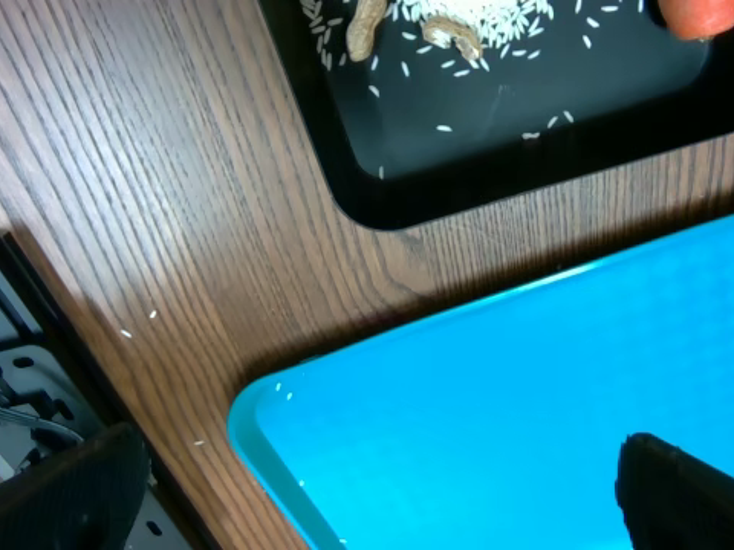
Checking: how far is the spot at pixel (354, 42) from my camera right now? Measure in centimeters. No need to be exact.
It's roughly 21 centimeters from the lens.
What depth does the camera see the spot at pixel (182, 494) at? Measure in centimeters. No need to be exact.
It's roughly 36 centimeters from the lens.
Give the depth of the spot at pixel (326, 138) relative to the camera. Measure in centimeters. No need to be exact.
It's 22 centimeters away.
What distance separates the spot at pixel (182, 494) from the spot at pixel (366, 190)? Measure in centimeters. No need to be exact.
Best guess: 27 centimeters.
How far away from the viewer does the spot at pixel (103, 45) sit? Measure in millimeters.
218 millimeters, roughly.
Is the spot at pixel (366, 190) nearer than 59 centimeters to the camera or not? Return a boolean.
true
